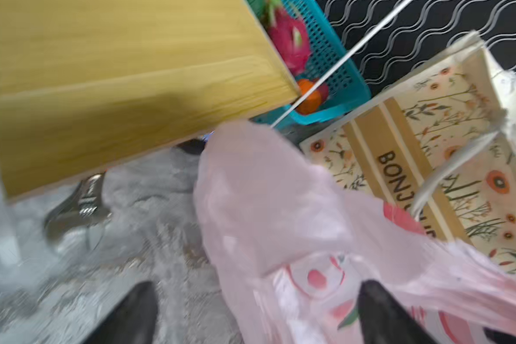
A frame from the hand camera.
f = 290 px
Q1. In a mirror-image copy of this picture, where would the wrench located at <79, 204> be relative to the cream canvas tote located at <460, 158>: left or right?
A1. Right

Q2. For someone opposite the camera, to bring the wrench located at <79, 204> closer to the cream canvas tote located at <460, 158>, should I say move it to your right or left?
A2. Left

